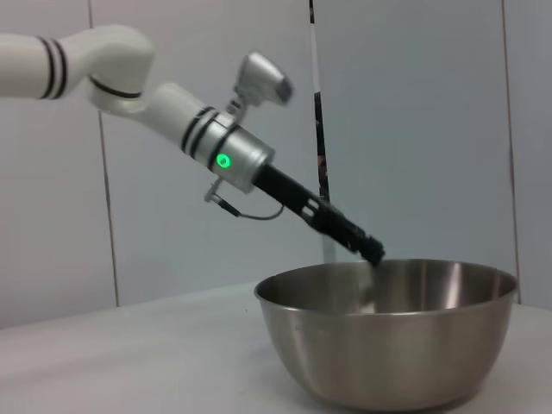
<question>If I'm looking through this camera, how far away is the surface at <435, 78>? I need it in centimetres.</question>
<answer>76.6 centimeters</answer>
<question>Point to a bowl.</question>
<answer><388, 332></answer>
